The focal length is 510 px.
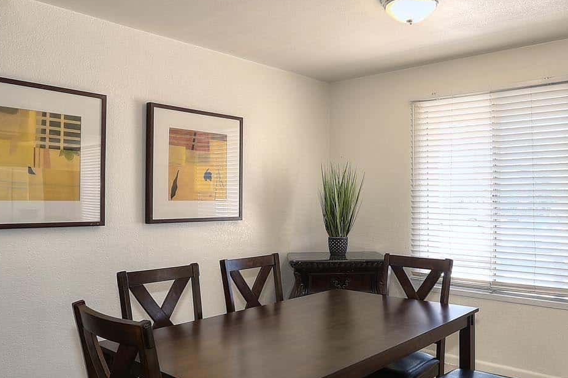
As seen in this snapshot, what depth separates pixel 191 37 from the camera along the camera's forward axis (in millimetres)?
3555

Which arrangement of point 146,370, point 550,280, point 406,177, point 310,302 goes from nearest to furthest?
point 146,370 → point 310,302 → point 550,280 → point 406,177

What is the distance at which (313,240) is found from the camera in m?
4.56

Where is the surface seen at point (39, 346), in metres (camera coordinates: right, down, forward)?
(-1.37, 0.89, 2.93)

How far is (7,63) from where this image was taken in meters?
2.90

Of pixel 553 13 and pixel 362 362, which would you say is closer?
pixel 362 362

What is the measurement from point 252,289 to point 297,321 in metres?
0.79

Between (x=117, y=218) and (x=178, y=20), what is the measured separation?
1.26 m

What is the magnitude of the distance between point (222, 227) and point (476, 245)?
1943mm

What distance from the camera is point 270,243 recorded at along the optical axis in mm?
4204

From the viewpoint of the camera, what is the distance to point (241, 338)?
6.68 ft

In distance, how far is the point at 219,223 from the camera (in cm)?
383

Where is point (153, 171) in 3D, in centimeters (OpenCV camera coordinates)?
(-84, -10, 342)

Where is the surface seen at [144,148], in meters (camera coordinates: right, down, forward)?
(-0.89, -0.25, 3.43)

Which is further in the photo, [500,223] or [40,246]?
[500,223]

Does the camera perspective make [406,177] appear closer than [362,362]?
No

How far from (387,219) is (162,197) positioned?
1.93 meters

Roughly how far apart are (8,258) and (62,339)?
1.84 ft

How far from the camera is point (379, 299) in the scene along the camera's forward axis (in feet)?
9.21

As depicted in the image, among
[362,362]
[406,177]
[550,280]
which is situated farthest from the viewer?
[406,177]

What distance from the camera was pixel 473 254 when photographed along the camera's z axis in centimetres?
377

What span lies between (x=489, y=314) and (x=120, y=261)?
2660mm

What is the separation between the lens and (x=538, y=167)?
3.46 metres
